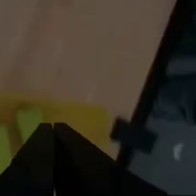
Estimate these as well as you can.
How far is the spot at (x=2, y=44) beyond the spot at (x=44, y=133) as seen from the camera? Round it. Just about 15cm.
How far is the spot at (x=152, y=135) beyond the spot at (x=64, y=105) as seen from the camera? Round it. Just about 6cm.
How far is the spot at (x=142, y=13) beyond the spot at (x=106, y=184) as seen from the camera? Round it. Just about 26cm.
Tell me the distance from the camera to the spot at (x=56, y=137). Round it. Looks like 9cm.
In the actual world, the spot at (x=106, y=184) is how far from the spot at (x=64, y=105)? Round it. It comes to 23cm.
